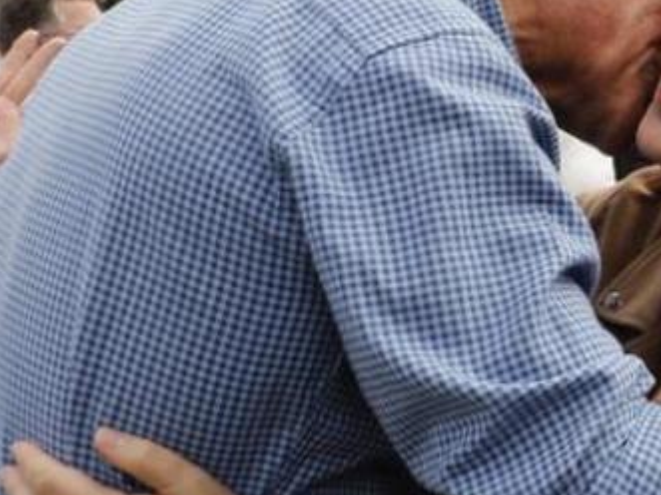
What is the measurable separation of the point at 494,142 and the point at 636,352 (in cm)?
62

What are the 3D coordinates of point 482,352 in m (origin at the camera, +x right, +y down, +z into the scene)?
(0.11, 0.08, 1.42)

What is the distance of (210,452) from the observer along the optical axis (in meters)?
1.60

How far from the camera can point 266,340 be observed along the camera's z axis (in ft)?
5.05

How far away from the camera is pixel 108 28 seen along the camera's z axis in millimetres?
1738

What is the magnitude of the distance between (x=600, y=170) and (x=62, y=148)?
136 inches

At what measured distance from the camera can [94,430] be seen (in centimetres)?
161

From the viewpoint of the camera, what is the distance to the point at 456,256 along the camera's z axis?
143 cm

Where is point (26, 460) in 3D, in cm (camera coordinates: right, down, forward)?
(-25, 17, 162)

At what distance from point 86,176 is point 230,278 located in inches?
6.7

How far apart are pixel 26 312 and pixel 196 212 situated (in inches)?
8.6

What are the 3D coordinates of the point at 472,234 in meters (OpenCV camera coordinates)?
(0.11, -0.01, 1.44)

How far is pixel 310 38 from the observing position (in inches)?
60.1

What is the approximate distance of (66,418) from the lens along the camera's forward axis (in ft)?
5.35

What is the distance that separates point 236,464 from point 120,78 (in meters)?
0.33

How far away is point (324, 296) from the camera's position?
1527mm

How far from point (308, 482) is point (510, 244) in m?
0.32

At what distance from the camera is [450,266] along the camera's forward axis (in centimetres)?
143
